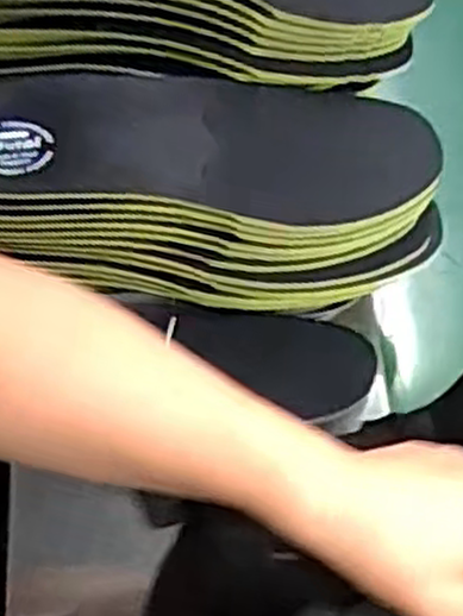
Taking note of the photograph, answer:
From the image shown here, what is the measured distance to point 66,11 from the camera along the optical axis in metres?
0.537

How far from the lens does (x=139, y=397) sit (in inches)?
13.46

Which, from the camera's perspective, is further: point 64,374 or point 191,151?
point 191,151

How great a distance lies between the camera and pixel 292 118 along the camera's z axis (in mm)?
574

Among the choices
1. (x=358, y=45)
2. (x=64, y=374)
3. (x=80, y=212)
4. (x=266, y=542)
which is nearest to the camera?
(x=64, y=374)

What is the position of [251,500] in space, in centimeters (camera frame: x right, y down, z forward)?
(0.8, 7.3, 34.9)

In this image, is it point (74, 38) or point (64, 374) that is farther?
point (74, 38)

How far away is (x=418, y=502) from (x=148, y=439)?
0.348 feet

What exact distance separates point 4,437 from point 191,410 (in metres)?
0.072

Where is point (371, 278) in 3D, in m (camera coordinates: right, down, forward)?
(0.084, -0.017, 0.560)

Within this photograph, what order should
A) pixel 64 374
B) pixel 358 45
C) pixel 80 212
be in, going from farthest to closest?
pixel 358 45, pixel 80 212, pixel 64 374

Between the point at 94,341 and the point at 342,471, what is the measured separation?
10.5cm

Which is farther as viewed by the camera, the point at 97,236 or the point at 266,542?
the point at 97,236

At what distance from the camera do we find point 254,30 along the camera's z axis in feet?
1.817

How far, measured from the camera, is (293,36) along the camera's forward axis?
22.13 inches

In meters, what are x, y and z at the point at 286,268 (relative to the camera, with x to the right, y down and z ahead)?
(0.032, -0.023, 0.544)

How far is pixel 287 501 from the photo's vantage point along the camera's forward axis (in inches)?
13.55

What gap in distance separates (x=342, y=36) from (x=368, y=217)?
0.382 ft

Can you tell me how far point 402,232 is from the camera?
1.840ft

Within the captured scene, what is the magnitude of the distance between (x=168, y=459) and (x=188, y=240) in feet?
0.661

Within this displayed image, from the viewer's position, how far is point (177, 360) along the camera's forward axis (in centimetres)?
36.2

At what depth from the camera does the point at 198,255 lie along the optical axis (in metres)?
0.535

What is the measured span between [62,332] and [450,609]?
181mm
